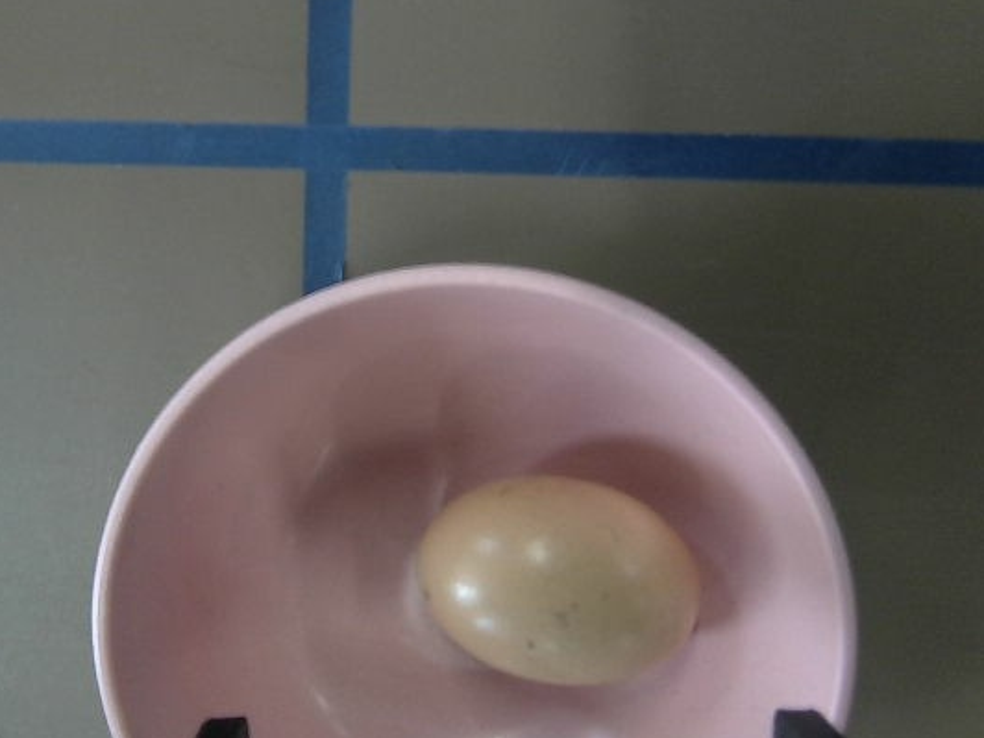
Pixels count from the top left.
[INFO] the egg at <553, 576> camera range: 16.8 cm
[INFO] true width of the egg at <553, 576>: 5.7 cm
